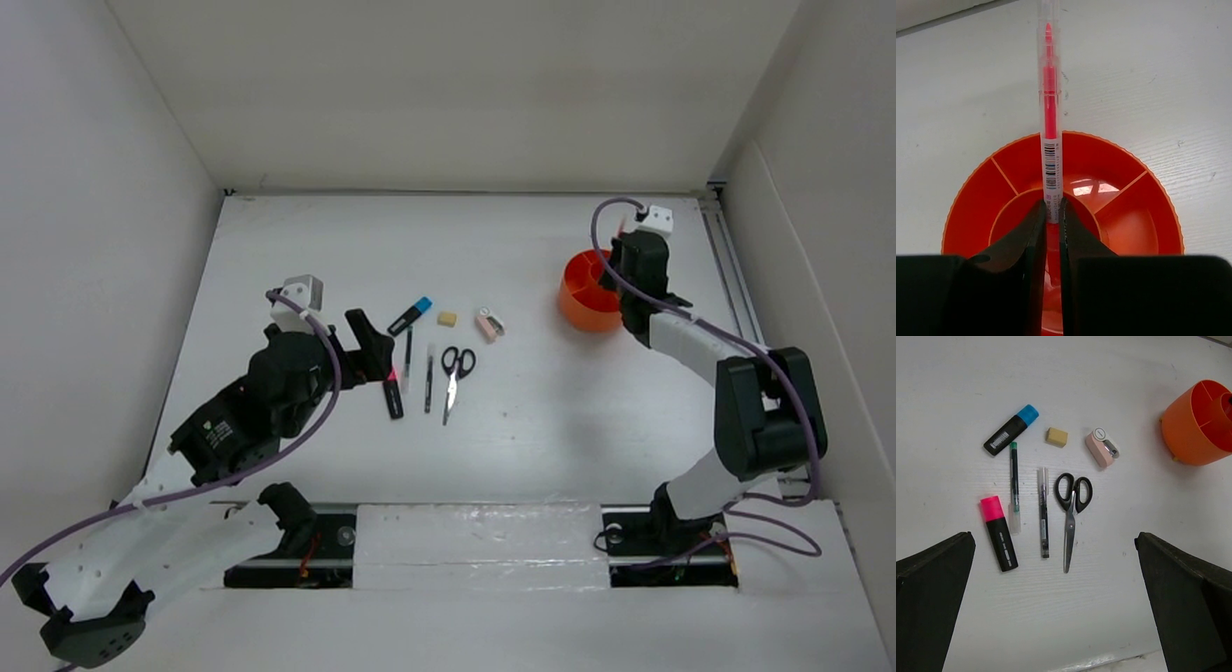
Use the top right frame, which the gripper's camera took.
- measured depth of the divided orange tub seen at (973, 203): 19.1cm.
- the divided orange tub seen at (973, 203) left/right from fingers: Left 5.8cm.
